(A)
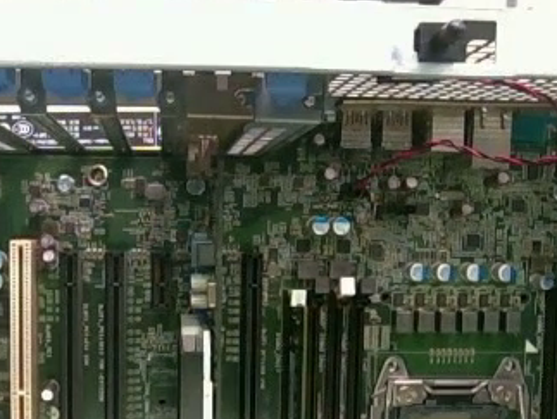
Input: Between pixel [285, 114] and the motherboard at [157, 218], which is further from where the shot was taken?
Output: motherboard at [157, 218]
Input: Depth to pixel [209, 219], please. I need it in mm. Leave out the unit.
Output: 308
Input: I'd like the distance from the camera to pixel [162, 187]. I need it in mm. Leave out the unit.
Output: 304
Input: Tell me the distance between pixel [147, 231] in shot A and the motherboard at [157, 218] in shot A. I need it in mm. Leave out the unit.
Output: 8
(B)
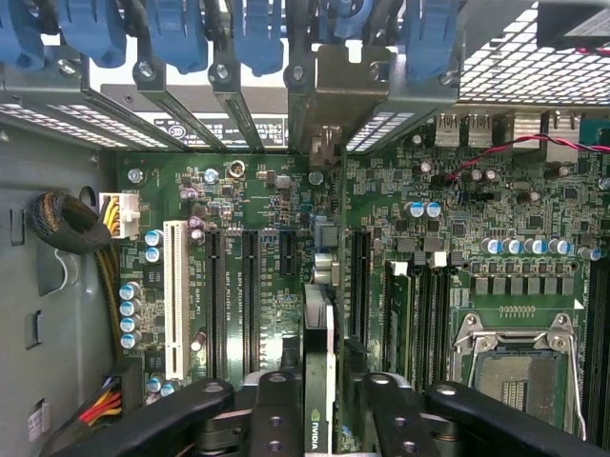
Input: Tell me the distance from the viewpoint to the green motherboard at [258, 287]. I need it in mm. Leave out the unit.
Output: 213
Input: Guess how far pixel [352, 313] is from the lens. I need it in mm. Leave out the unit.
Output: 215
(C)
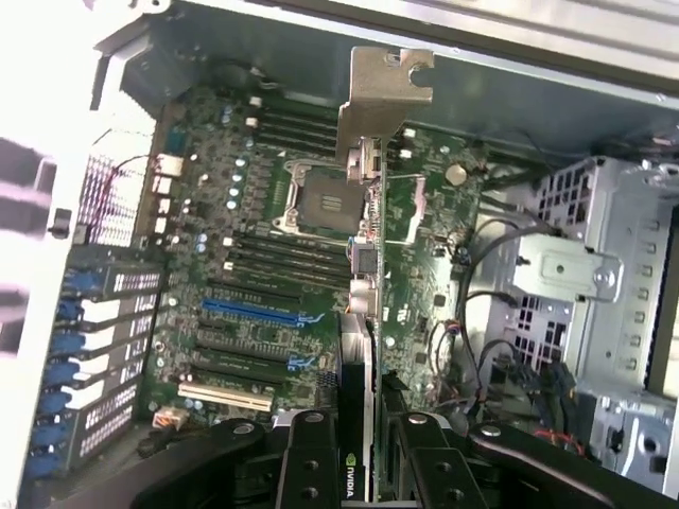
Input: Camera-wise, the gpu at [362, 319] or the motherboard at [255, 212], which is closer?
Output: gpu
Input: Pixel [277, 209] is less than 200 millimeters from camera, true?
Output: No
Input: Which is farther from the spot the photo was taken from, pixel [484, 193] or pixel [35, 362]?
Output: pixel [484, 193]
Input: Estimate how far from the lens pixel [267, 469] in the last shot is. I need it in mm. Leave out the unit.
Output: 94
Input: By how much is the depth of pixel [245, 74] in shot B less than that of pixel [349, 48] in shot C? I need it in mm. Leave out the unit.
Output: 179
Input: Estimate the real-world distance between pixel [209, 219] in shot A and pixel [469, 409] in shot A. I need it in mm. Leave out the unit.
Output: 151
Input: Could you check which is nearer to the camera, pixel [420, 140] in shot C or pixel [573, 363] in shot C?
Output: pixel [573, 363] in shot C
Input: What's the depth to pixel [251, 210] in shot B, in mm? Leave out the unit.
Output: 211
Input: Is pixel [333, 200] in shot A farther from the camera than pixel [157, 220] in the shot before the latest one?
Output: Yes
